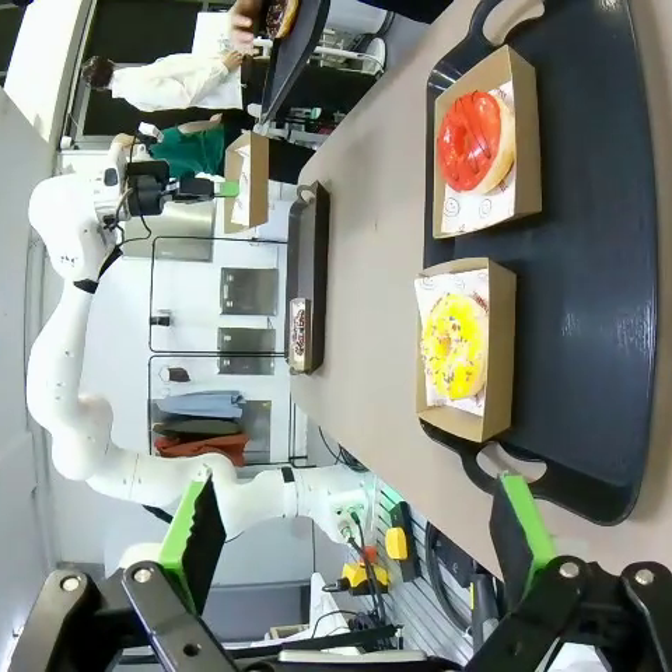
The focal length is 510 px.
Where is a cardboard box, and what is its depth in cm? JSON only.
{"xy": [475, 427], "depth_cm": 39.2}
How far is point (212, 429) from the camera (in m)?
4.200
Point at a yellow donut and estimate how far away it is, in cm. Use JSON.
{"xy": [457, 328], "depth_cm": 41.4}
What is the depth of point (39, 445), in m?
3.619
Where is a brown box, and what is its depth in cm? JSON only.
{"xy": [254, 188], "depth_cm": 68.6}
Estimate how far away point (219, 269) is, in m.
4.289
